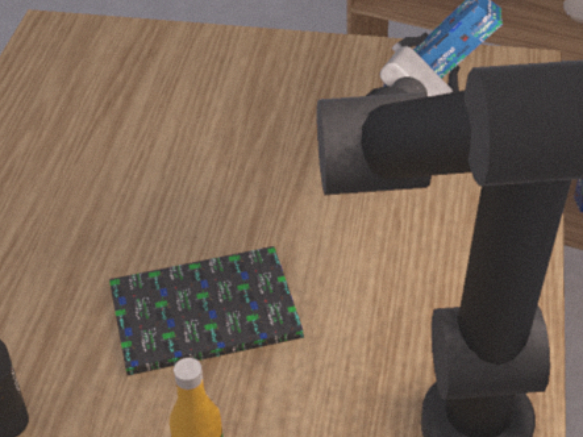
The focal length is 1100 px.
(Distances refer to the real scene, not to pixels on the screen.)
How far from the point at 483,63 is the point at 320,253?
556mm

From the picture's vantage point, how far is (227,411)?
1443mm

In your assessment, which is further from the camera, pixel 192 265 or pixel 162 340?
pixel 192 265

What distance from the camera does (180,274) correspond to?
62.89 inches

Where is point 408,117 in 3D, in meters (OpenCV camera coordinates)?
(0.120, -0.103, 1.118)

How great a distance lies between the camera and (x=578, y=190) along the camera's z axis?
2811 mm

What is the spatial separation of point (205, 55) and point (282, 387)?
769mm

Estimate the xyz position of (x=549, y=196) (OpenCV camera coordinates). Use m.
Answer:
(0.242, -0.020, 1.028)

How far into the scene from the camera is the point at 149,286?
1582 mm

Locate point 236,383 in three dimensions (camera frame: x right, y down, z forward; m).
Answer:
(-0.074, 0.222, 1.474)

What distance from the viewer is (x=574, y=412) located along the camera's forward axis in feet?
7.831

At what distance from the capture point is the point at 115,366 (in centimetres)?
150.0

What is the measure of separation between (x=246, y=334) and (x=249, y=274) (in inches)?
4.46

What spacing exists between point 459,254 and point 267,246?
0.944ft

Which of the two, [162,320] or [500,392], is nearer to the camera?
[500,392]

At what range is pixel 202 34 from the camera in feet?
6.756

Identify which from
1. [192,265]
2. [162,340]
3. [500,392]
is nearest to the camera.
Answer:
[500,392]

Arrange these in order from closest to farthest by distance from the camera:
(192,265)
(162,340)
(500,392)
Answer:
(500,392), (162,340), (192,265)

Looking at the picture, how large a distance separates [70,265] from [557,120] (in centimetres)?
90.0

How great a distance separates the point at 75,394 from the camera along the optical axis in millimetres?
1468

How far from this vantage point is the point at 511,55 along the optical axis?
6.521 feet

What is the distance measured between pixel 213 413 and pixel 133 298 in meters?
0.360
